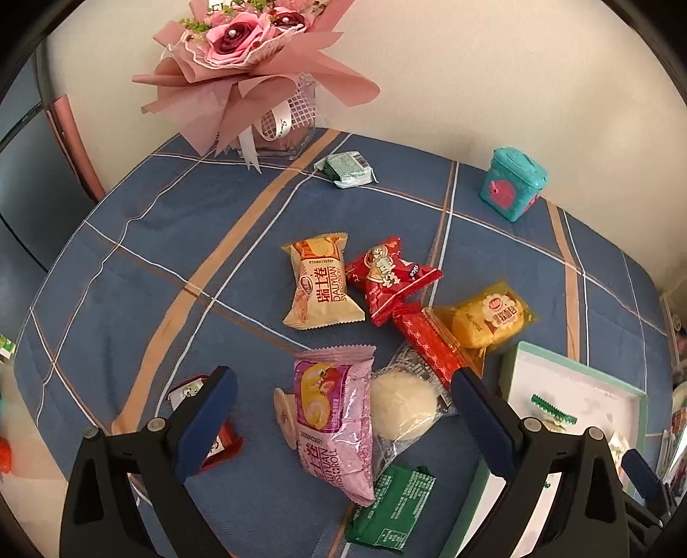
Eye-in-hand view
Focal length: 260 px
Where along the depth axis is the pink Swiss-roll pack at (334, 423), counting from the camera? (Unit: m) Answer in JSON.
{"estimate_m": 0.134}

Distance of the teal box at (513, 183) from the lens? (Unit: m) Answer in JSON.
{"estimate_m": 0.276}

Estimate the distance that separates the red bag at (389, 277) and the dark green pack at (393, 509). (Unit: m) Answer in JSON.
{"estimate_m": 0.186}

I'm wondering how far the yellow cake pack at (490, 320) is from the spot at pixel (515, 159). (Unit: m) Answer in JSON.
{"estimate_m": 0.248}

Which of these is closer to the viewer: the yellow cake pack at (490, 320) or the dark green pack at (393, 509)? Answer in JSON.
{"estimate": "dark green pack"}

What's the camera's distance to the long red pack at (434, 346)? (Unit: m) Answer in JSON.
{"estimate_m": 0.195}

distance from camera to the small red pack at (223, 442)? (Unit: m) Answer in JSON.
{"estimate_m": 0.161}

